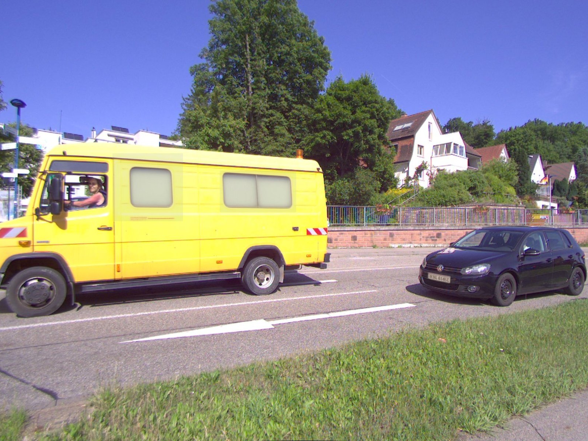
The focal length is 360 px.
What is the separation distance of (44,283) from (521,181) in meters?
68.6

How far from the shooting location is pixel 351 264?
39.3 feet

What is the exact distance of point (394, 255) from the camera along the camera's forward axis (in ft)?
47.5

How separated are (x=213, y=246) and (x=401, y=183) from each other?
29208 millimetres

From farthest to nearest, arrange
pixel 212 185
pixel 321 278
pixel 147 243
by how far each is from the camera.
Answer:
pixel 321 278 > pixel 212 185 > pixel 147 243

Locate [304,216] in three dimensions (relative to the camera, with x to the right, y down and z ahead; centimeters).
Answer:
(23, -8, 781)

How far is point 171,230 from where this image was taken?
6.48 m

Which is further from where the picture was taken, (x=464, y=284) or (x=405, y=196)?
(x=405, y=196)

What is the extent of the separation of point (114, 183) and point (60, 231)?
3.50 feet

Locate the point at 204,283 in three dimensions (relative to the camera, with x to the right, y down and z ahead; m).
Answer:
(-2.05, 1.39, 8.38)

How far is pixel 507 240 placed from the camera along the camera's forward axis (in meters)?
8.49

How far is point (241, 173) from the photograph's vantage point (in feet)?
23.6

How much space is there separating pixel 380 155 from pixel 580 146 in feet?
202

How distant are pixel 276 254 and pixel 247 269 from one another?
94 centimetres

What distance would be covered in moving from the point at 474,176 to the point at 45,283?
31034 millimetres

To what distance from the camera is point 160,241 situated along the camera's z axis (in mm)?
6404

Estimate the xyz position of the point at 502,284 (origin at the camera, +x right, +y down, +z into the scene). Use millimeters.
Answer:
(3895, 1141, 6610)

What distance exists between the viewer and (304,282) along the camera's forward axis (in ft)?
27.9

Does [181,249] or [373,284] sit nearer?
[181,249]

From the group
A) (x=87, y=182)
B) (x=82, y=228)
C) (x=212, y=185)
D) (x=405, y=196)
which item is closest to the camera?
(x=82, y=228)

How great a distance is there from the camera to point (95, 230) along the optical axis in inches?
233

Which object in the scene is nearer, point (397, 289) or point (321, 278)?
point (397, 289)

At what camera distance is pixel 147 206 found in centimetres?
720
